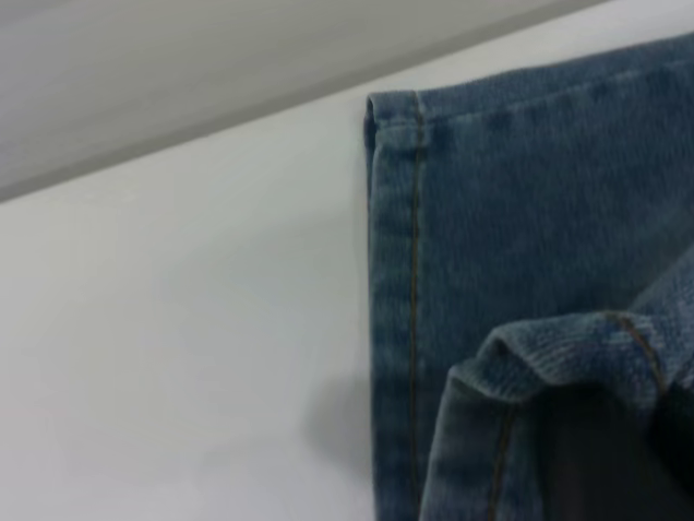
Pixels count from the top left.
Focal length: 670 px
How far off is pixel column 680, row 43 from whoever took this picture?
approximately 25.7 cm
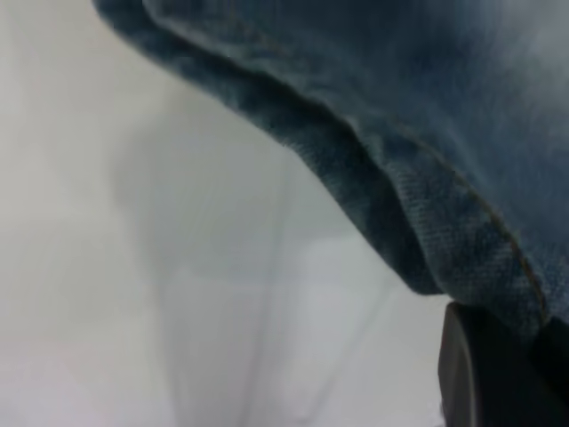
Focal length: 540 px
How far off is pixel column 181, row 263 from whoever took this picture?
approximately 26.2 cm
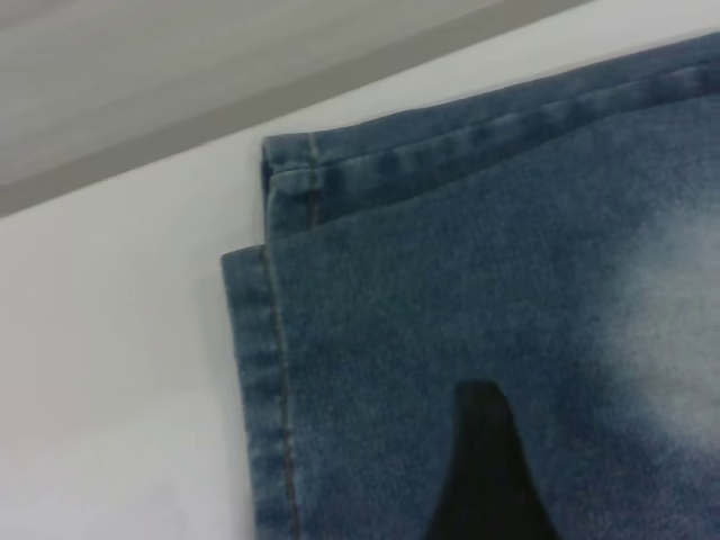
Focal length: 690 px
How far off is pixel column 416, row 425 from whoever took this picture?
approximately 24.5 cm
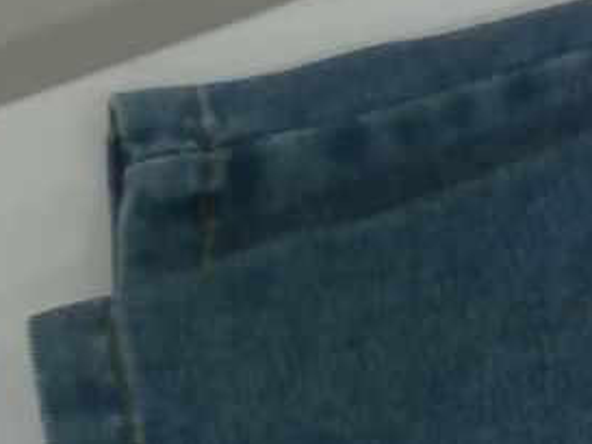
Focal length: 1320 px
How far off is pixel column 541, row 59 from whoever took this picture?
approximately 28.2 cm
